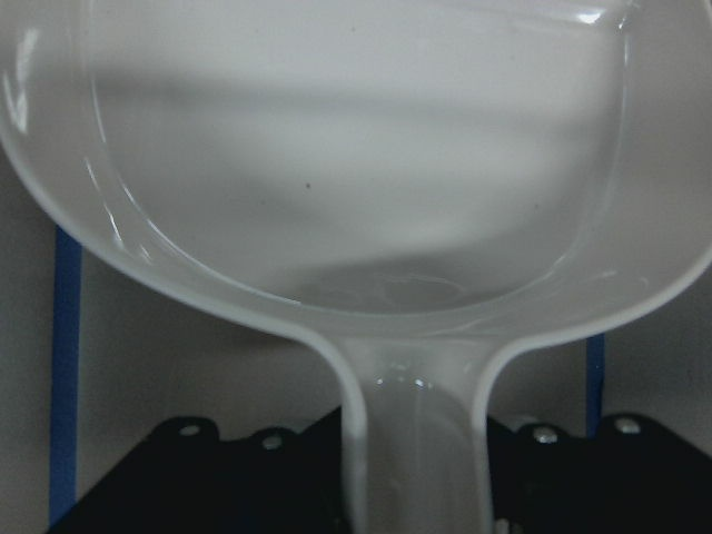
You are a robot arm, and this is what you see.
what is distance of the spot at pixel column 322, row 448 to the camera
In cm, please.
10 cm
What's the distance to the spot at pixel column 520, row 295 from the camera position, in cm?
20 cm
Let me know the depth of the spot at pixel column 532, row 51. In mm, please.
220 mm
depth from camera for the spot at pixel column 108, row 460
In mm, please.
212 mm
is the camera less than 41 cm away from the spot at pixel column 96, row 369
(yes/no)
Yes
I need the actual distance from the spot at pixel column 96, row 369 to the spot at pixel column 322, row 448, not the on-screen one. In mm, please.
148 mm
